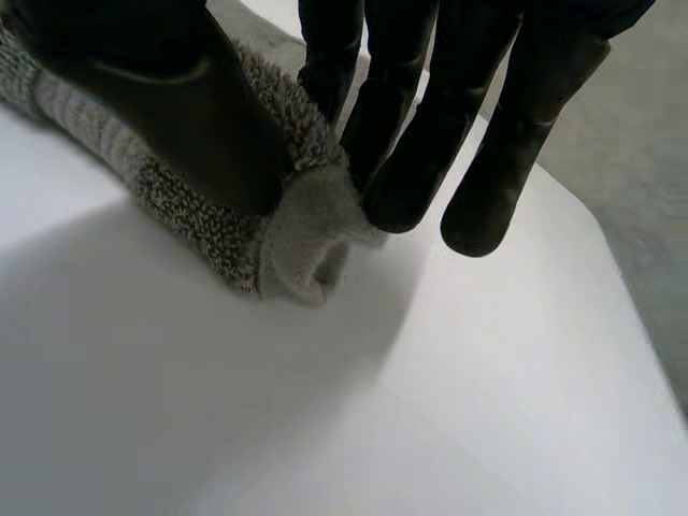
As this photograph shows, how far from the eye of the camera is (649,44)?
49.7 cm

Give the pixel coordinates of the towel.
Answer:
(302, 230)

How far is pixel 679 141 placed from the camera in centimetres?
52.9

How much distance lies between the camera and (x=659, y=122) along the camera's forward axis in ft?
1.73

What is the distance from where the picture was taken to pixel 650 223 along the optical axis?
1.903ft

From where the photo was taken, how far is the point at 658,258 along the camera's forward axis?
0.59 metres

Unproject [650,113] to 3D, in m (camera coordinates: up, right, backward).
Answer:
(0.177, 0.390, -0.526)

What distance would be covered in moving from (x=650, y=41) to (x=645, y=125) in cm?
9.7

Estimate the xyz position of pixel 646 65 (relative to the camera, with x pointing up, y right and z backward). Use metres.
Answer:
(0.229, 0.370, -0.506)

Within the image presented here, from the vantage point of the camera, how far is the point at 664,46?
49.3cm

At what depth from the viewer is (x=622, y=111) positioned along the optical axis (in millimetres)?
535

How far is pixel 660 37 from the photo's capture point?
19.32 inches
